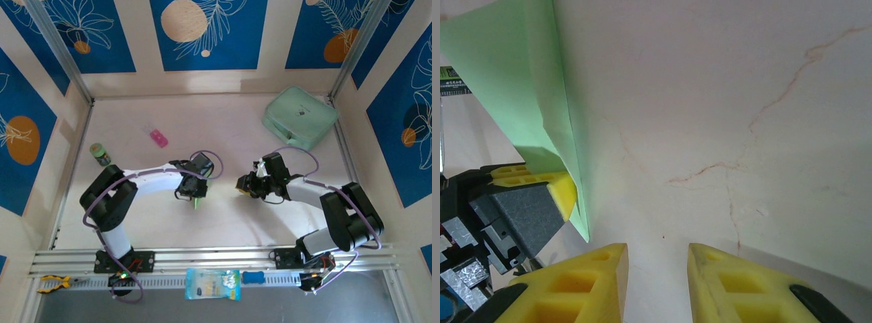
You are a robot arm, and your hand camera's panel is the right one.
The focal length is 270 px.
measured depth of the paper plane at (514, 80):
18 cm.
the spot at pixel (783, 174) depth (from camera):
9 cm.
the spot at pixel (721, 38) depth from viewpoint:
9 cm.
